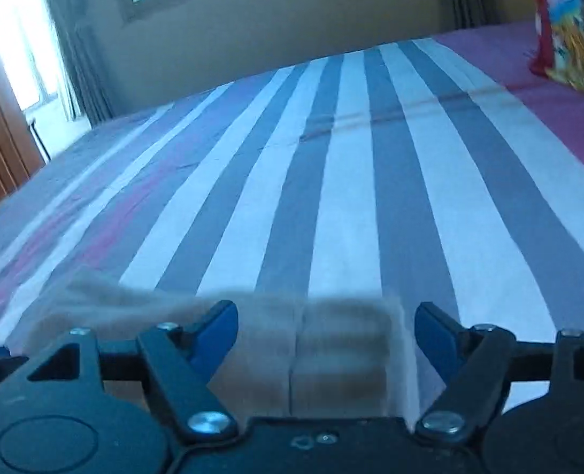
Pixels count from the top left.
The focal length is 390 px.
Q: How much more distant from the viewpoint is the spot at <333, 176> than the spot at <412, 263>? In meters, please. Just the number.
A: 0.150
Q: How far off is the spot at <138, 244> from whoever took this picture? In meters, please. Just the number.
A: 0.450
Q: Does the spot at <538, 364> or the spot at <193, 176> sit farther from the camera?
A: spot at <193, 176>
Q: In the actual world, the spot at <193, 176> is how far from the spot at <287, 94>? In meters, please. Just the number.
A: 0.367
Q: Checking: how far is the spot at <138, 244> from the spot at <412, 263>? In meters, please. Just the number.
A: 0.315
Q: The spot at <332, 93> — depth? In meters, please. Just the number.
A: 0.737
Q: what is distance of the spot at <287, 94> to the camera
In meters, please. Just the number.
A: 0.835
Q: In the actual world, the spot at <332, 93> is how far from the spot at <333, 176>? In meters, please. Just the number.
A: 0.364
